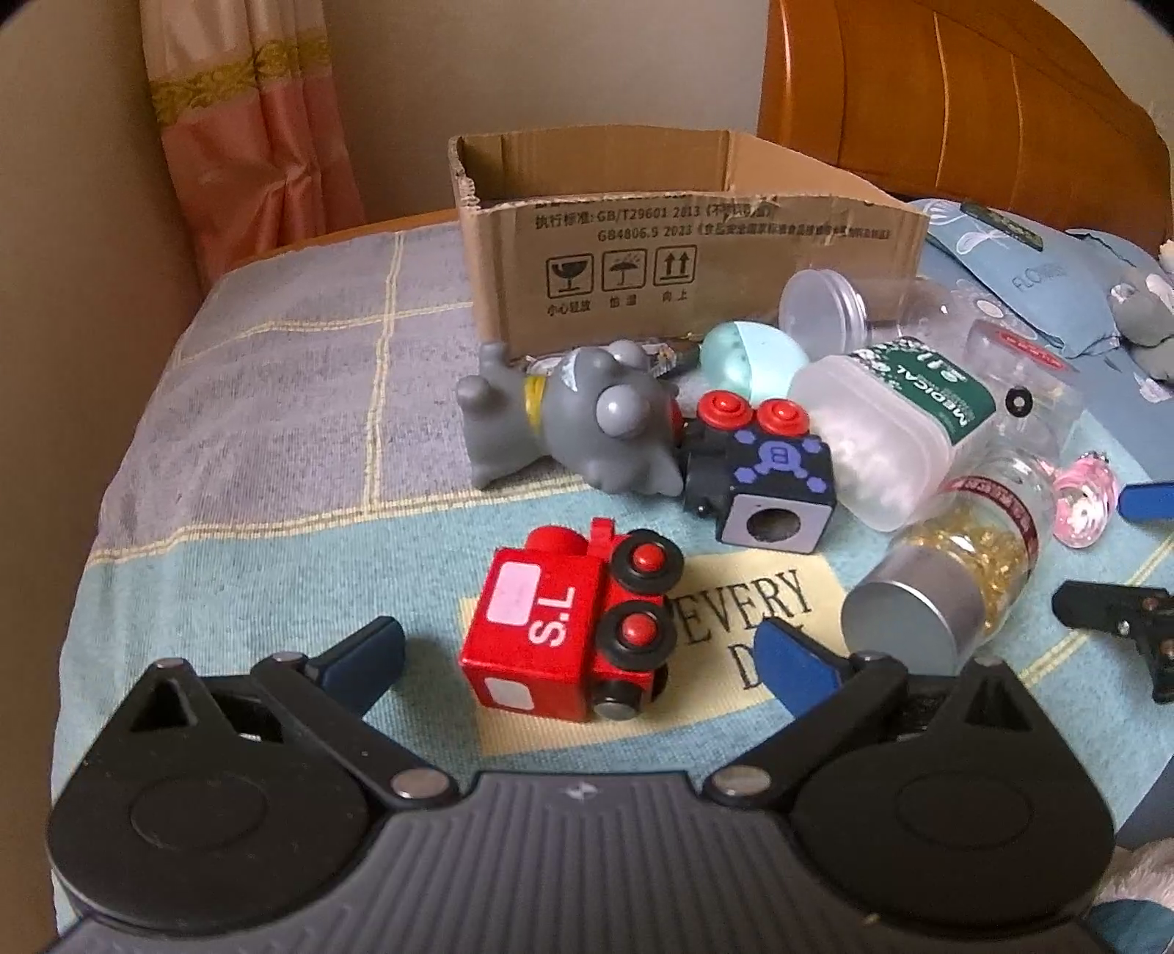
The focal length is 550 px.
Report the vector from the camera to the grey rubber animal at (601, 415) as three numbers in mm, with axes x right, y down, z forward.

(6, -23, 162)

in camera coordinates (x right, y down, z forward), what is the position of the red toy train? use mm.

(-2, 33, 124)

